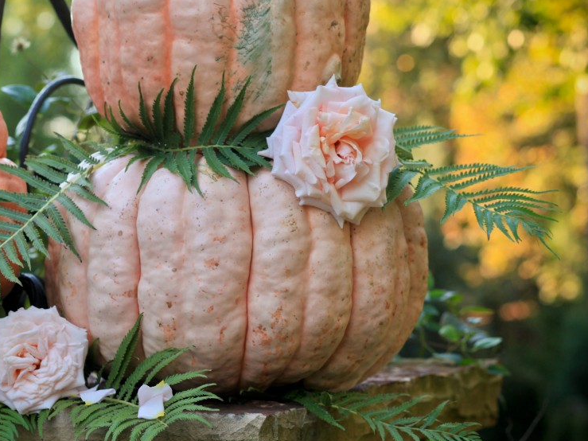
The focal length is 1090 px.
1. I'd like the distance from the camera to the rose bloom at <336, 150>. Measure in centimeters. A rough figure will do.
Approximately 86 centimeters.
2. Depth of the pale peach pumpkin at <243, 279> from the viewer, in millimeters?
863 millimeters, roughly.
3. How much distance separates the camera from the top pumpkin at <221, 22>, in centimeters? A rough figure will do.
About 89 centimeters.
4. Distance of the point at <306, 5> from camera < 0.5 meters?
no
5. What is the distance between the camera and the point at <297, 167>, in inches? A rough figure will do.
I'd estimate 33 inches.
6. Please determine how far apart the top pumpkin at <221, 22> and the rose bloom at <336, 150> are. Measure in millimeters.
Estimated: 142 millimeters.
